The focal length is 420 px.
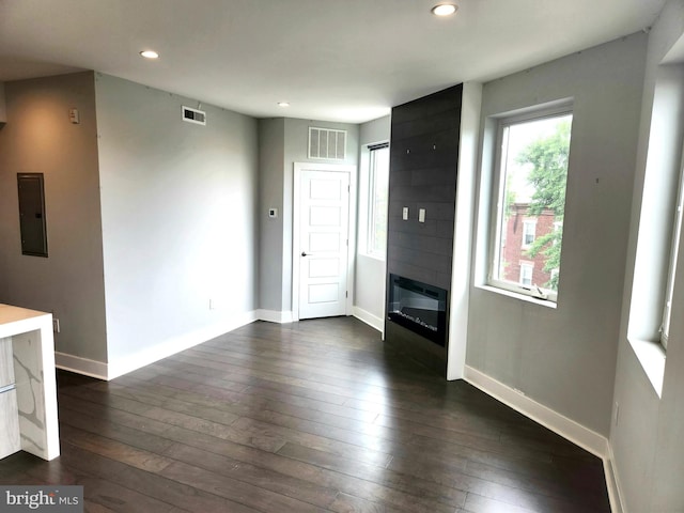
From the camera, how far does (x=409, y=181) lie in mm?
4348

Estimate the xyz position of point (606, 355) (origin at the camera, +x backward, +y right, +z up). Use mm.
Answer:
(-2643, 1657, -619)

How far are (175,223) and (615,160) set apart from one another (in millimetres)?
3769

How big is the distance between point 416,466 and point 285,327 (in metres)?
3.08

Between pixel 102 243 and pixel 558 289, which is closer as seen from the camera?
pixel 558 289

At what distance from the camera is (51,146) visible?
12.0ft

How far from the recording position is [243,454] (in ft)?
8.63

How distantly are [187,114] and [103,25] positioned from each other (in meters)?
1.87

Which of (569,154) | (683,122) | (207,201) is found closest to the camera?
(683,122)

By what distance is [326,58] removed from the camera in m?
2.96

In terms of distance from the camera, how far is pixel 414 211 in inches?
169

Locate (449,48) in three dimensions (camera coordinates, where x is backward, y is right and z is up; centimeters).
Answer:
(-273, 70, 135)

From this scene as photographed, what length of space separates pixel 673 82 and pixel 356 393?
291cm

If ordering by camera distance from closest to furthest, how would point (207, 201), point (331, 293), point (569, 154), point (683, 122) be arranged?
point (683, 122)
point (569, 154)
point (207, 201)
point (331, 293)

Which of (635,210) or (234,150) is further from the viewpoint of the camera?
(234,150)

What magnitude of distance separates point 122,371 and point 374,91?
3415 millimetres

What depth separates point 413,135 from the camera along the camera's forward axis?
4273mm

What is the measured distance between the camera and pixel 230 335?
504 centimetres

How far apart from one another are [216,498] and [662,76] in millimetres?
3185

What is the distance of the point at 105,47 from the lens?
285 centimetres

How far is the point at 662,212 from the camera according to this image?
223 centimetres

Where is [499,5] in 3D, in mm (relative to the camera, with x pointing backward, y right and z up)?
(-2125, 794, 1263)
